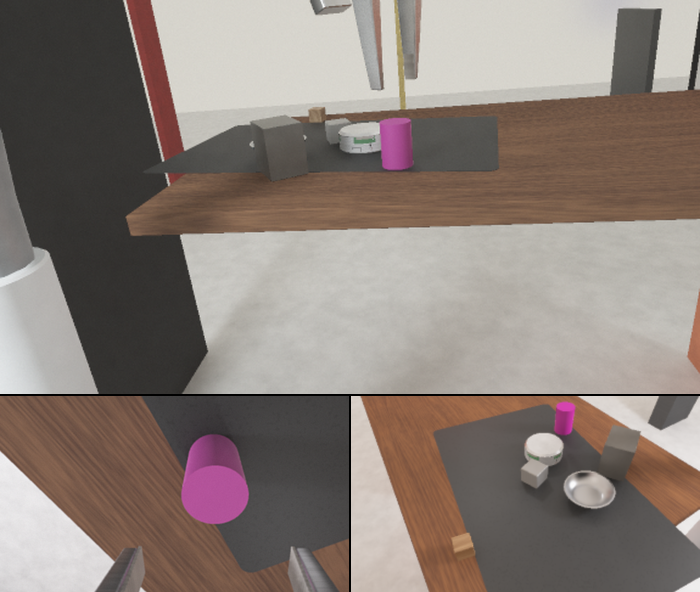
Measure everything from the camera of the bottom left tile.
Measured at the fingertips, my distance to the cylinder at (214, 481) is 5 cm.
